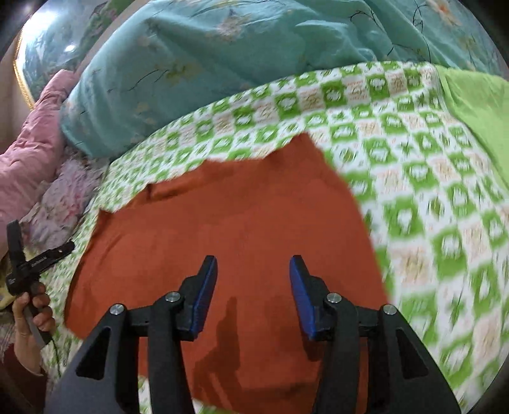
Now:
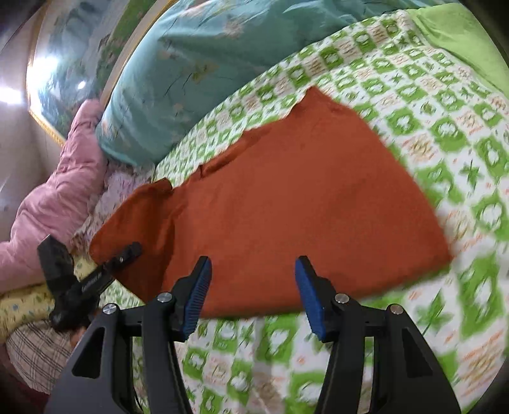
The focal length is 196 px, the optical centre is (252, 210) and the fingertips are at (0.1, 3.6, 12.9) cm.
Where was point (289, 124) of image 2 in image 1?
[261, 173]
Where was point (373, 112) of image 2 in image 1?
[371, 190]
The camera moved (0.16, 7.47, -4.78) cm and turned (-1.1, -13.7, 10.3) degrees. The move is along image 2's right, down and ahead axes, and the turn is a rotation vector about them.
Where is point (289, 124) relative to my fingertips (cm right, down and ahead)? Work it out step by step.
In image 1: (261, 173)
Lens distortion: too large to triangulate
Estimated depth ≈ 27.3 cm
Right of the camera ≈ 5.5 cm
Down from the camera ≈ -13.1 cm
Offset = (right, down, depth) - fingertips = (5.5, -13.1, 27.3) - (0.1, 3.6, 12.9) = (5.4, -16.7, 14.4) cm
Between the fingers? no
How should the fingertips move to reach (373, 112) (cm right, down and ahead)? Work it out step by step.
In image 1: (371, 190)
Lens distortion: too large to triangulate
Estimated depth ≈ 18.9 cm
Right of the camera ≈ 15.2 cm
Down from the camera ≈ -12.3 cm
Offset = (right, down, depth) - fingertips = (15.2, -12.3, 18.9) - (0.1, 3.6, 12.9) = (15.1, -15.9, 6.0) cm
Between the fingers? no
